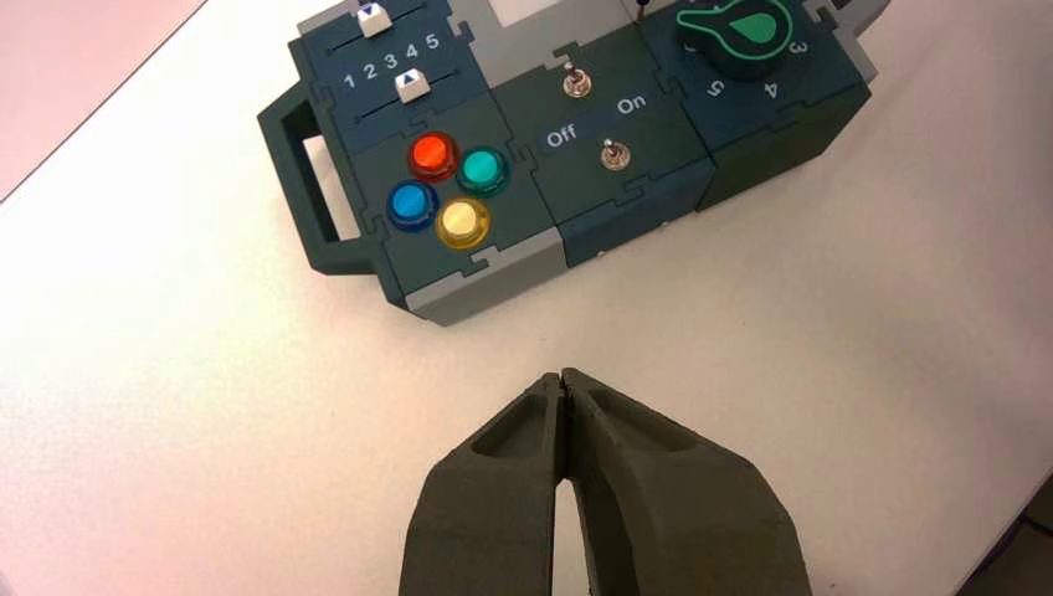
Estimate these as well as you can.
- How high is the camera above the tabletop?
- 39.0 cm
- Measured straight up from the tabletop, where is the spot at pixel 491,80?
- 8.4 cm
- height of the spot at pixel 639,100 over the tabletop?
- 8.5 cm
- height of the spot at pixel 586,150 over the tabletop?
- 8.4 cm
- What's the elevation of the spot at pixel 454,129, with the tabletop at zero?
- 8.5 cm
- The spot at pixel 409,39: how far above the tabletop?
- 8.4 cm
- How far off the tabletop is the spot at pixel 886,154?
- 0.0 cm
